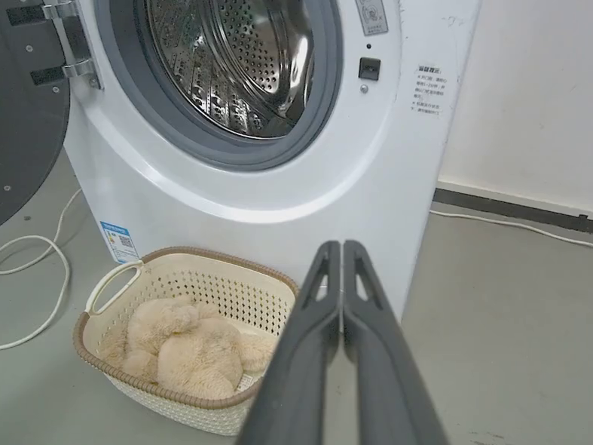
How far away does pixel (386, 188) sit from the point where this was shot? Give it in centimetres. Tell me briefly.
Close to 44.7cm.

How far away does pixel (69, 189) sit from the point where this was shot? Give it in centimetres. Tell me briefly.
Close to 112.8cm.

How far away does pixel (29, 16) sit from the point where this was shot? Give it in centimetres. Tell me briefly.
Close to 47.8cm.

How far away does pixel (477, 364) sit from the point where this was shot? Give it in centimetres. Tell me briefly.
Close to 63.0cm.

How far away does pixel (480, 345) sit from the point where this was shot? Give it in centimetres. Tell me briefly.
Close to 66.0cm.

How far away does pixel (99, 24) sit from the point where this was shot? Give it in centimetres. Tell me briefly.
Close to 51.0cm.

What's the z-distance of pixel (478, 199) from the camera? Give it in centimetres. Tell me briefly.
96.0cm.

